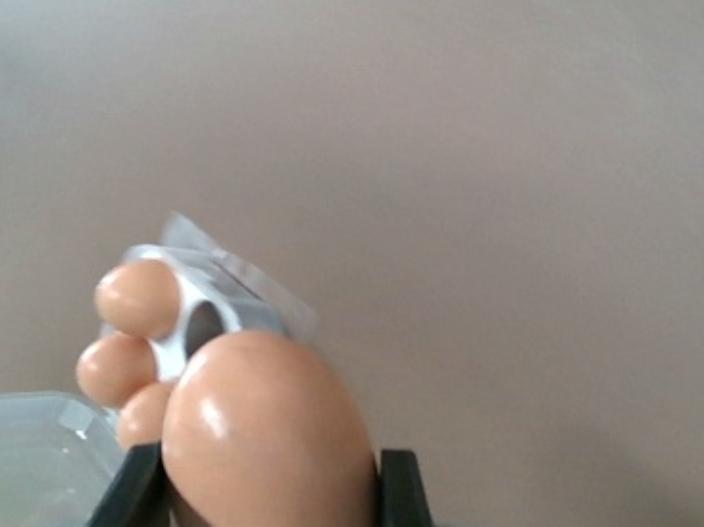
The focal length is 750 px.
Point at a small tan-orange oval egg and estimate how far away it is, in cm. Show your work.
Location: (268, 447)
Endpoints: (176, 497), (371, 451)
Size in the image = sqrt((371 - 176)^2 + (497 - 451)^2) = 200 px
Physical size: about 4.1 cm
Depth = focal length * physical size / size in the image = 750 * 4.1 / 200 = 15.4 cm
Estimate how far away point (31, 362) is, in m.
0.543
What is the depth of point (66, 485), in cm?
38.4
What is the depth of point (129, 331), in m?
0.379
